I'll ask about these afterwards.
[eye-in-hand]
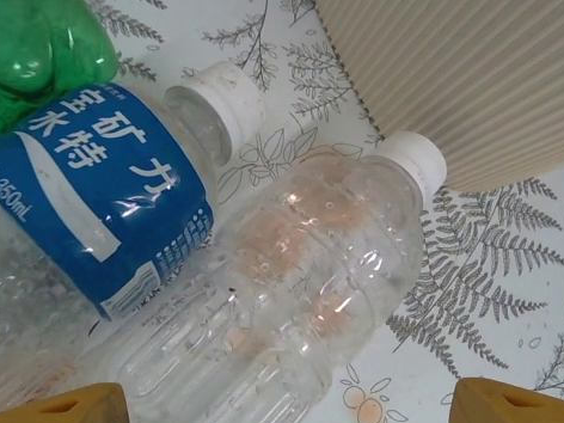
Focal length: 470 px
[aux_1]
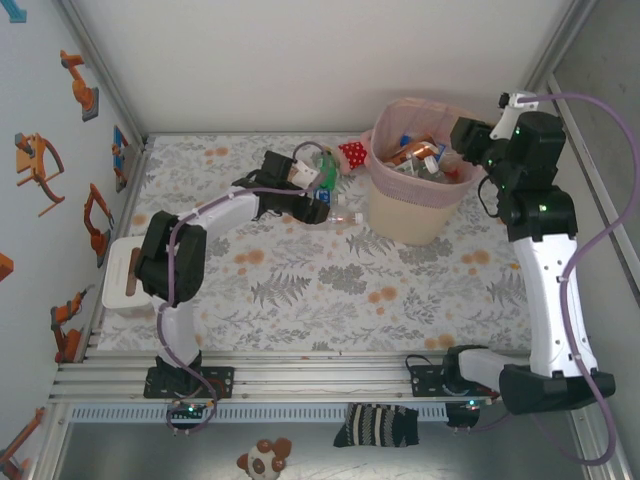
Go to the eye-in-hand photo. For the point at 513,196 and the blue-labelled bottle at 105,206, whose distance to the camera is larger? The point at 513,196.
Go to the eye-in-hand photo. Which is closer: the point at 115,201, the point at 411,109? The point at 115,201.
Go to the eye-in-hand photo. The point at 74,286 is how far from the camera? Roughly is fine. About 123 mm.
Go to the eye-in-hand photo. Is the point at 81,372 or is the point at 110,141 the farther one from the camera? The point at 81,372.
